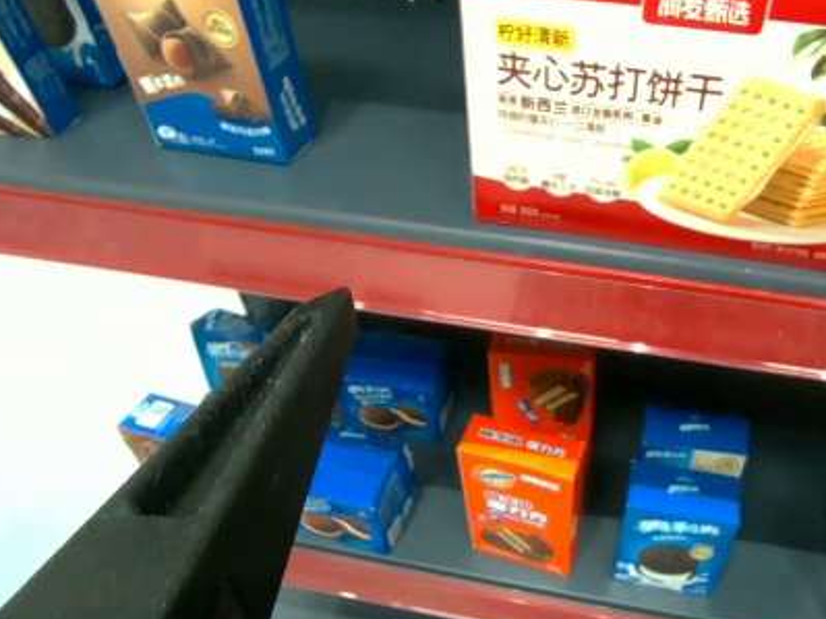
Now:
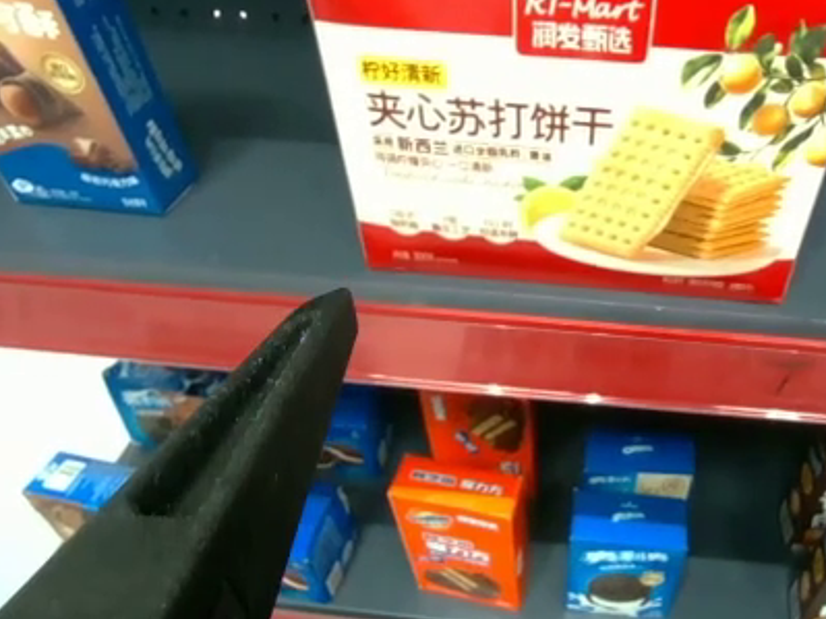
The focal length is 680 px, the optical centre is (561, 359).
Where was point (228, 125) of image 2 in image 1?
[342, 89]
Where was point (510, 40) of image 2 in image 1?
[637, 8]
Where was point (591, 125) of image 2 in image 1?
[702, 91]
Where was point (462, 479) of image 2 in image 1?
[528, 440]
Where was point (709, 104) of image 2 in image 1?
[815, 76]
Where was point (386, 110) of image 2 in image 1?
[514, 70]
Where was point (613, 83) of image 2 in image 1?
[728, 53]
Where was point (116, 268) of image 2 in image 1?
[249, 207]
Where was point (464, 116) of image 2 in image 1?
[586, 79]
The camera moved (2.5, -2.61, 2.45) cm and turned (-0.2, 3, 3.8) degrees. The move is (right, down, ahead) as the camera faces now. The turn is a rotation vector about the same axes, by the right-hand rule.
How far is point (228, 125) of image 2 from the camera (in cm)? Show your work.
Same point in image 1: (342, 89)
Lens distortion: small
Without the rotation = (342, 89) rotated by (0.2, -3, -3.8) degrees = (284, 98)
Parallax in x = 284 - 228 = 56 px
Pixels from centre = 284 - 561 = -277 px
Depth = (focal length * move right - pixels from centre * move ahead) / parallax = (680 * 2.5 - (-277) * 2.45) / 56 = (1700 - (-678.65)) / 56 = 2378.65 / 56 = 42.5 cm
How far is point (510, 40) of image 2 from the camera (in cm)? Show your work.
Same point in image 1: (637, 8)
Lens distortion: small
Without the rotation = (637, 8) rotated by (0.2, -3, -3.8) degrees = (578, 3)
Parallax in x = 578 - 510 = 68 px
Pixels from centre = 578 - 561 = 17 px
Depth = (focal length * move right - pixels from centre * move ahead) / parallax = (680 * 2.5 - 17 * 2.45) / 68 = (1700 - 41.65) / 68 = 1658.35 / 68 = 24.4 cm
